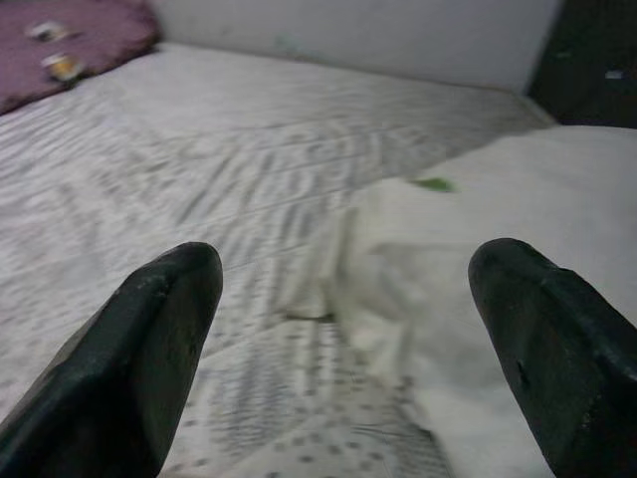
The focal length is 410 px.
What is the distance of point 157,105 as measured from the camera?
89.0cm

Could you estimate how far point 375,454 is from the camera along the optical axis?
318 mm

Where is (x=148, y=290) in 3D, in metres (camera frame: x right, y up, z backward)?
(-0.030, -0.009, -0.070)

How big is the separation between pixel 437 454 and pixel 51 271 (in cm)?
43.2

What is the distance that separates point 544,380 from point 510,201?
0.33 m

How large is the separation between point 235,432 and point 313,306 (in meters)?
0.14

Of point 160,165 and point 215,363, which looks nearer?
point 215,363

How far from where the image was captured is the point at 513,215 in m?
0.36

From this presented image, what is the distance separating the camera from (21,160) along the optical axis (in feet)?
2.08

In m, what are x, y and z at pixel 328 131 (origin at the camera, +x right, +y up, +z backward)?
(0.014, 0.231, -0.873)

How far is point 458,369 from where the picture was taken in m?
0.32

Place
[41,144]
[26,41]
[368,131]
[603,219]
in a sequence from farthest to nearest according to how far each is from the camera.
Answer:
1. [26,41]
2. [368,131]
3. [41,144]
4. [603,219]

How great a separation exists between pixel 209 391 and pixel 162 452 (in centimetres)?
29.5

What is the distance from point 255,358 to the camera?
0.38 metres

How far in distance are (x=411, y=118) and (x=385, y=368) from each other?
78.8 cm

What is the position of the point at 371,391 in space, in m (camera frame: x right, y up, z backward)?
(0.044, -0.137, -0.365)

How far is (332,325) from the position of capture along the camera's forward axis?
42.5cm

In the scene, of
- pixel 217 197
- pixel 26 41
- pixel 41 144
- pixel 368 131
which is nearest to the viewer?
pixel 217 197

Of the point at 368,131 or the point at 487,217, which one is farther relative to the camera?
the point at 368,131

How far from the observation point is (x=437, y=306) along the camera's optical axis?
0.34 metres

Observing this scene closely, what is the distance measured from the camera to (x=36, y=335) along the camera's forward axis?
378mm

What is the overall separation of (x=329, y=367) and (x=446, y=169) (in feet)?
0.79
